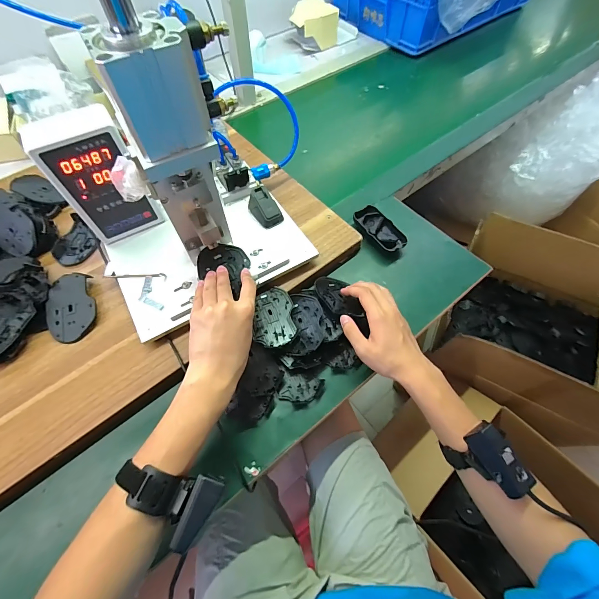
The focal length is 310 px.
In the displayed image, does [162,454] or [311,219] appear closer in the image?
[162,454]

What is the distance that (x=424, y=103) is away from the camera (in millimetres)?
871

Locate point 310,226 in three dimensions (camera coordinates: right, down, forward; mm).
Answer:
(20, -134, 572)

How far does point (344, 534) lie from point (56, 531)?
1.317ft

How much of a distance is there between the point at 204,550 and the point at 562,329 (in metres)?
1.090

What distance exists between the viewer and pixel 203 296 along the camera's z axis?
38.9cm

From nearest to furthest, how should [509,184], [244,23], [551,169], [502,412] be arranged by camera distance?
[244,23] < [502,412] < [551,169] < [509,184]

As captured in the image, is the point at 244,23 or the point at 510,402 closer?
the point at 244,23

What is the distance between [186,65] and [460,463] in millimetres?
488

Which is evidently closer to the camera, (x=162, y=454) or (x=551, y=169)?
(x=162, y=454)

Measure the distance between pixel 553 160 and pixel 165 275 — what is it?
3.475 ft

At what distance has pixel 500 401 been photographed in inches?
32.64

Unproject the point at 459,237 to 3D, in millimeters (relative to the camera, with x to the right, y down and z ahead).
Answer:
(656, -256, 1277)

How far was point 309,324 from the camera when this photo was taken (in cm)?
47.5

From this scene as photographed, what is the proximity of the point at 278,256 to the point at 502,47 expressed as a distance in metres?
1.261

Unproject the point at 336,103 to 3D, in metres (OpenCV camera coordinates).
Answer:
(0.097, -0.513, 0.813)

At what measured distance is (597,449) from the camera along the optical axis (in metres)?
1.173

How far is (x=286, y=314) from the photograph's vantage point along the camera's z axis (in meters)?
0.486

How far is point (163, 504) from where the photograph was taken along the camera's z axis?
0.298 metres

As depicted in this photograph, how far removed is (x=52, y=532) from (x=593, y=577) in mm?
594

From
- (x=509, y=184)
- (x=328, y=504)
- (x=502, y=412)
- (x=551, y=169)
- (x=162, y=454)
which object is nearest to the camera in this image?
(x=162, y=454)

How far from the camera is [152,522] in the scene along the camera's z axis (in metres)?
0.294

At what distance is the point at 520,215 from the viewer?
3.584 ft
